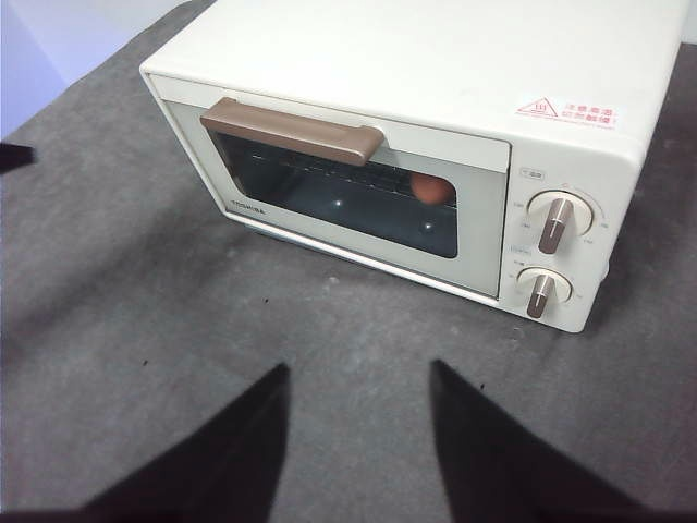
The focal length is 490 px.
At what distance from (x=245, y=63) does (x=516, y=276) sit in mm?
251

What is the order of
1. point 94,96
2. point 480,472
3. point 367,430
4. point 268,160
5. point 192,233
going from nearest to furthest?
point 480,472, point 367,430, point 268,160, point 192,233, point 94,96

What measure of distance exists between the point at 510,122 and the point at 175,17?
2.784 ft

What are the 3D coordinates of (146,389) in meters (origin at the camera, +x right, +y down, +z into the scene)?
(-0.188, 0.116, 0.441)

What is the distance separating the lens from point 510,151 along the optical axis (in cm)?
27.7

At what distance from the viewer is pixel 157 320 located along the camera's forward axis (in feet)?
1.600

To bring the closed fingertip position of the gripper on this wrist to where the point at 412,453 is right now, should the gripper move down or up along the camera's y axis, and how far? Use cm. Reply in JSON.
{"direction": "down", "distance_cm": 11.6}

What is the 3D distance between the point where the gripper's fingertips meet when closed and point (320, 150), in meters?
0.218

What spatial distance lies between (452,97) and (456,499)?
0.245m

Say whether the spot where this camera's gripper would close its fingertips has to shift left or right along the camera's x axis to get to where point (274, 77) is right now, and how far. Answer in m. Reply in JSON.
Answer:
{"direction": "left", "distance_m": 0.058}

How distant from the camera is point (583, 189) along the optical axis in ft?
0.883

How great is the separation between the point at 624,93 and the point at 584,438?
23.7cm

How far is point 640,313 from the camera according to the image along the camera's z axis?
0.406 meters

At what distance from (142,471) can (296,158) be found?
494 millimetres

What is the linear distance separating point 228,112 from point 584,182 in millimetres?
240

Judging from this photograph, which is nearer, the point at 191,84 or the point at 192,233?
the point at 191,84

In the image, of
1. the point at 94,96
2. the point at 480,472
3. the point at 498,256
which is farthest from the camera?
the point at 94,96

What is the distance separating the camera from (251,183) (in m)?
0.500

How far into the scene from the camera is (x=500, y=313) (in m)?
0.428

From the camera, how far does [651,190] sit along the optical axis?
481 millimetres

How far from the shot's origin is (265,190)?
0.518m

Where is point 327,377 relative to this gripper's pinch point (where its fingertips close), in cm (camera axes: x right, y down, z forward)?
(-2.6, 7.1, 29.5)

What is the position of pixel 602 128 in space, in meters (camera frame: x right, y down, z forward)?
(0.127, -0.068, 0.255)

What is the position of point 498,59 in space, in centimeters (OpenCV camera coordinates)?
(8.8, -12.6, 30.9)

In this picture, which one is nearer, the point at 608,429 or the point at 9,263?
the point at 608,429

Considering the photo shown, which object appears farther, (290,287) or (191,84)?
(290,287)

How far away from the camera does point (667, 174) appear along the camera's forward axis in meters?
0.490
